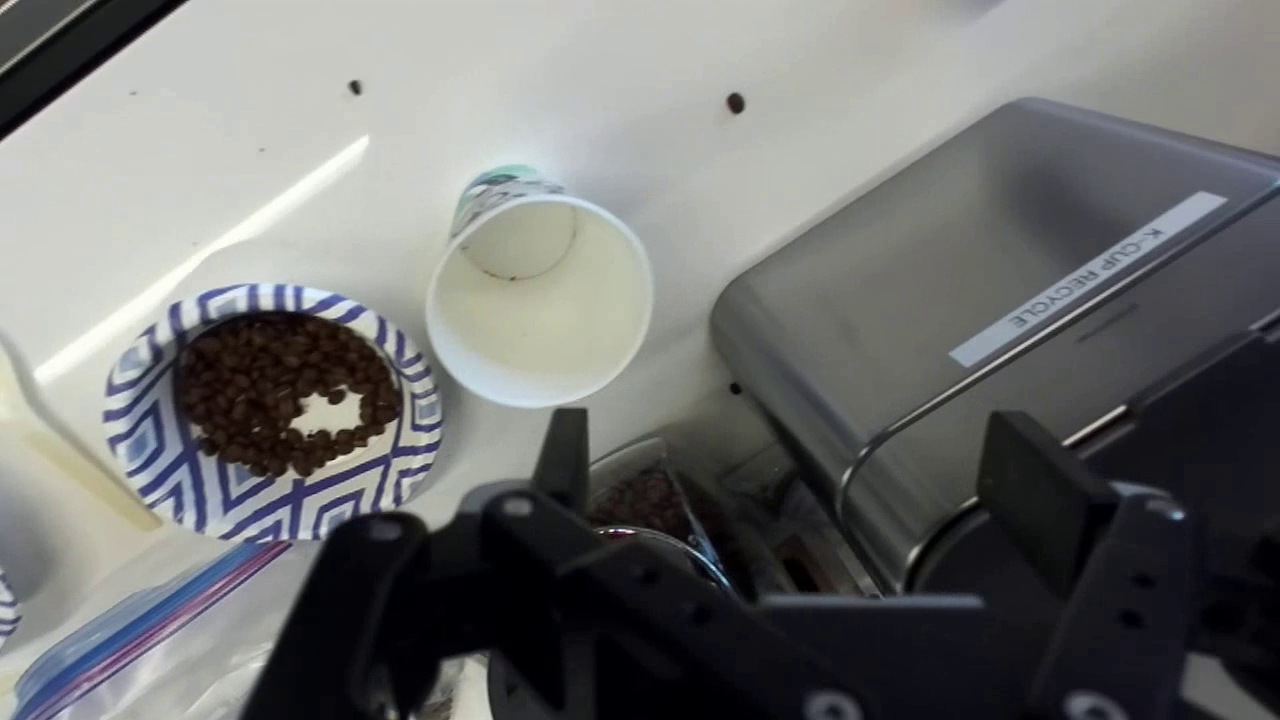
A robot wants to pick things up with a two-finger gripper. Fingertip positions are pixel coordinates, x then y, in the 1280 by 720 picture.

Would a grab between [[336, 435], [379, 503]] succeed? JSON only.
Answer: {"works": true}

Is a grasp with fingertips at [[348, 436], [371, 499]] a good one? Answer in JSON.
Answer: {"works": true}

